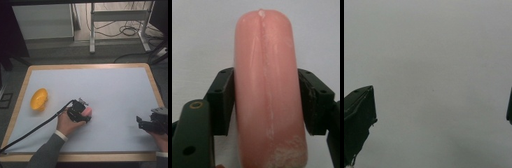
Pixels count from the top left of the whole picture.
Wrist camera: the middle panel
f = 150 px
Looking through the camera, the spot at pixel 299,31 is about 136 millimetres away.
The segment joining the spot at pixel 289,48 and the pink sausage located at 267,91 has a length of 23 millimetres.
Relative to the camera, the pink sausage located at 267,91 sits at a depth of 65 millimetres.
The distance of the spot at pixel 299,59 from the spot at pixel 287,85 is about 71 millimetres.
